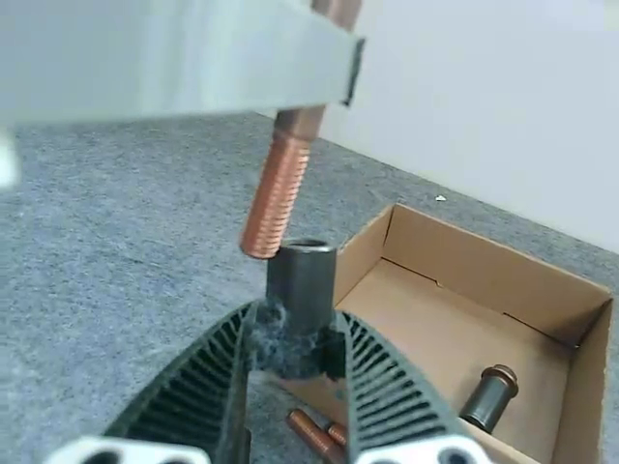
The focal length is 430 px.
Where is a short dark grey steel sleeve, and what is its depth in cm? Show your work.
Position in the image: (301, 285)
Edges: (267, 285), (334, 288)
Size in pixels = √((334 - 267)² + (288 - 285)²) = 67 px
Physical size ≈ 1.7 cm
Depth = focal length · physical size / size in pixels = 430 · 1.7 / 67 = 10.9 cm
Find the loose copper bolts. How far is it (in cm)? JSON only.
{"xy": [311, 431], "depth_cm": 22.0}
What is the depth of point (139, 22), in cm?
4.4
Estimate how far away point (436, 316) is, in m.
0.308
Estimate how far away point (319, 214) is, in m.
0.405
